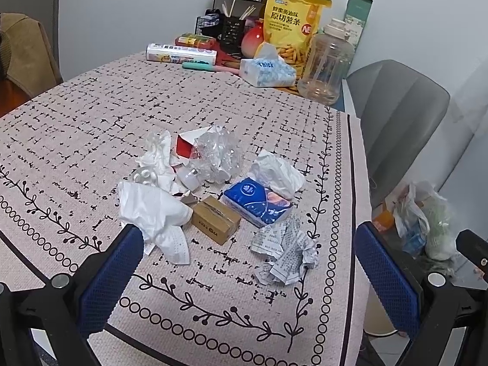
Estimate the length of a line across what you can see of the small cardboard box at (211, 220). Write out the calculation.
True size ≈ 4.0 cm
Opposite edges: (203, 232), (224, 203)
Apparent size = √((224 - 203)² + (232 - 203)²) = 36 px
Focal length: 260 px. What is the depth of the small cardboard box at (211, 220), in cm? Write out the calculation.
Distance from the camera = focal length × true size / apparent size = 260 × 4.0 / 36 = 28.9 cm
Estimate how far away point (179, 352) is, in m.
0.169
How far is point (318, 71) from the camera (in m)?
0.651
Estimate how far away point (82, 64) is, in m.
1.453
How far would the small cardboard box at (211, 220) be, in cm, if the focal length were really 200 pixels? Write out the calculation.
Distance from the camera = focal length × true size / apparent size = 200 × 4.0 / 36 = 22.2 cm
